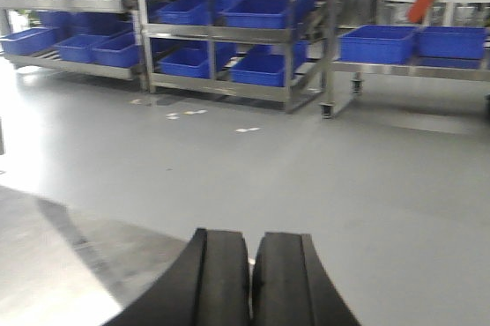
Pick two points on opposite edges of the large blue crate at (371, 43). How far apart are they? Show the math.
True size: about 43.8 cm
Edges: (340, 42), (413, 45)
Apparent size = sqrt((413 - 340)^2 + (45 - 42)^2) = 73 px
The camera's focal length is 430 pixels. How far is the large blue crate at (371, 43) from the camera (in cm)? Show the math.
Distance = focal length * true size / apparent size = 430 * 43.8 / 73 = 258.0 cm
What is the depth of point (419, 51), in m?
2.766
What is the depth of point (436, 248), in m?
1.579
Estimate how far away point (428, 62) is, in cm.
259.8
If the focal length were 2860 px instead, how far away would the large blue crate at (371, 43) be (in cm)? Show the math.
Distance = focal length * true size / apparent size = 2860 * 43.8 / 73 = 1716.0 cm
